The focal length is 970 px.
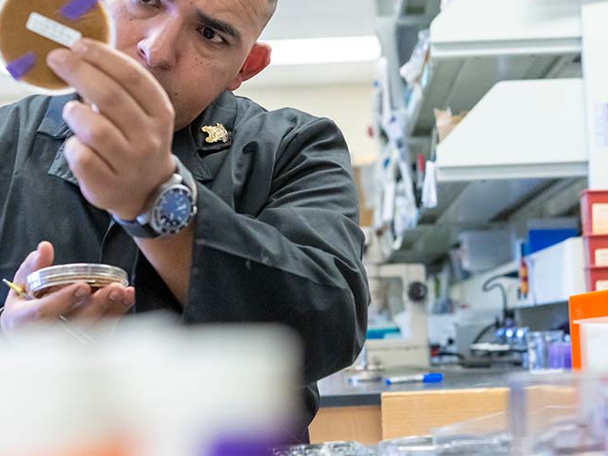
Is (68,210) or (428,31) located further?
(428,31)

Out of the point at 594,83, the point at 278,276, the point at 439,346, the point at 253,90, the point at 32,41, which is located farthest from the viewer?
the point at 253,90

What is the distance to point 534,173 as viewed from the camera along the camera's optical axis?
8.91 ft

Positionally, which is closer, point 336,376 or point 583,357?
point 583,357

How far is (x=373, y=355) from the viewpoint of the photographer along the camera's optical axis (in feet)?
15.3

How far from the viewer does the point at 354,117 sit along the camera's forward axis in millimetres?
8970

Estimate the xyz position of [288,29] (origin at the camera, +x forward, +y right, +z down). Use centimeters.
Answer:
(712, -11, -146)

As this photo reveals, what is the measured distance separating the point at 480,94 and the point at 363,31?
12.6ft

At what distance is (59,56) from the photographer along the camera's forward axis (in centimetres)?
88

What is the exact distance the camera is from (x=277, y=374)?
19.4 inches

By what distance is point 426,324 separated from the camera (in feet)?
16.1

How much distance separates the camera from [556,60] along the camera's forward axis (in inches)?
121

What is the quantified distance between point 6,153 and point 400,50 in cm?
284

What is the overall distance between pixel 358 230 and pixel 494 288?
3522 mm

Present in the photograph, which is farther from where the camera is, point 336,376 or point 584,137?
point 336,376

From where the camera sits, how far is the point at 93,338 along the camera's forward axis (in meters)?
1.17

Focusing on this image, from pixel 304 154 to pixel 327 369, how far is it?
44cm

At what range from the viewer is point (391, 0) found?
235 inches

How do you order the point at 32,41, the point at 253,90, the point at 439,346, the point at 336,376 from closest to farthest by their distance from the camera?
the point at 32,41 < the point at 336,376 < the point at 439,346 < the point at 253,90

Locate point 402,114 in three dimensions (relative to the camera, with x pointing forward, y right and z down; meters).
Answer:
(3.87, 0.39, -0.46)

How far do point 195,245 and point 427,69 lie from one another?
207cm

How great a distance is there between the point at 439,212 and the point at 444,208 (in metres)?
0.18

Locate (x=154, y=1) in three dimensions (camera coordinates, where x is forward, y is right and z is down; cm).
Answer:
(147, -23, -34)
